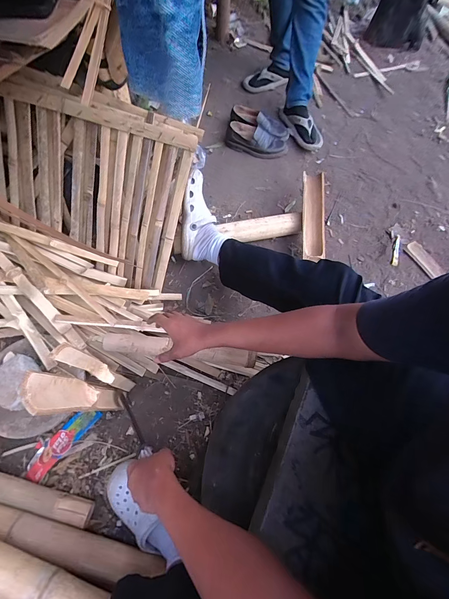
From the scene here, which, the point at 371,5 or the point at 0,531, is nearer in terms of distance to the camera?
the point at 0,531

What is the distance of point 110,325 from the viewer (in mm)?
770

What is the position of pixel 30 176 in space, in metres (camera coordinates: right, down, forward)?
(-0.515, -0.327, 0.753)

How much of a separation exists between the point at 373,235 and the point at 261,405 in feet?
2.85

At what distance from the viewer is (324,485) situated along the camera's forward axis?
1.581 feet

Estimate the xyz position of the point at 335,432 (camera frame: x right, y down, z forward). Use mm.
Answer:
(203, 244, 519)

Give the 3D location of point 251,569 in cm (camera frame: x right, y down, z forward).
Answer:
(3.0, 29.8, 31.3)

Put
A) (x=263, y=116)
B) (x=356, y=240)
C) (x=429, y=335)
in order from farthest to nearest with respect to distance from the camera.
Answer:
(x=263, y=116)
(x=356, y=240)
(x=429, y=335)

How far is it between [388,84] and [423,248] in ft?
3.79

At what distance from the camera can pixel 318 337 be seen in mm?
470

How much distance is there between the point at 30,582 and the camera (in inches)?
18.61

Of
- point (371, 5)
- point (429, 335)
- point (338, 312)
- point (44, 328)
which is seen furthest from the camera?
point (371, 5)

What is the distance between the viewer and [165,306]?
90.3cm

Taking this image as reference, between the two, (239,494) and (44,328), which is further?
(44,328)

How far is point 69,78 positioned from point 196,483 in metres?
0.84

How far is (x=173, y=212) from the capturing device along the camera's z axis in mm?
739

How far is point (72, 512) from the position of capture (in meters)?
0.62

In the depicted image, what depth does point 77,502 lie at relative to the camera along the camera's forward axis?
25.34 inches

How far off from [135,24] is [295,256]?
91.7 cm

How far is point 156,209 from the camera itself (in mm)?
764

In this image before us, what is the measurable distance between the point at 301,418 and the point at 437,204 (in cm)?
121.5

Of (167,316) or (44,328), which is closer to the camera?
(167,316)

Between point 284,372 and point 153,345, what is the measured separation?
1.154 ft
